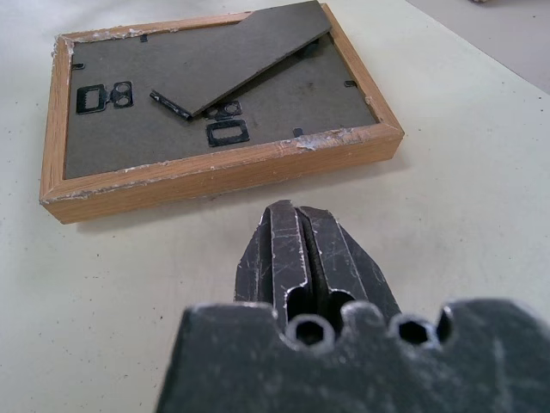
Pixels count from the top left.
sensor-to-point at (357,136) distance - 0.16 m
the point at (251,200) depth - 0.16 m
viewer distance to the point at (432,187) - 0.17 m
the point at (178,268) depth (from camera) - 0.14 m
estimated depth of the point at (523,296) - 0.14 m
